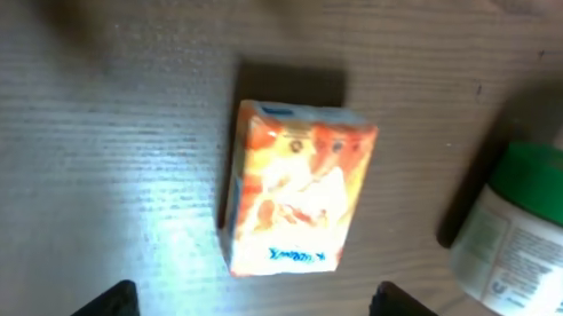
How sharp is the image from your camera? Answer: It is rather blurry, and the print on the packaging can't be read clearly.
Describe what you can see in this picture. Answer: A small box with an orange and white printed face sits on a wood-grain surface, with a green-lidded white container partly in view at the right and dark gripper tips at the bottom edge.
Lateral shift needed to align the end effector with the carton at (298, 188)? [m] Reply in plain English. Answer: Roughly 0.019 m right.
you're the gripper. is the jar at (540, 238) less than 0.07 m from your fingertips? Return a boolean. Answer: false
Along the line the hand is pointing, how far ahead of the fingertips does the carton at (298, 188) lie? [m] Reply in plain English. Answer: Roughly 0.060 m.
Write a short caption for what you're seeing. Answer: An orange and white box on a wooden surface beside a green-lidded container.
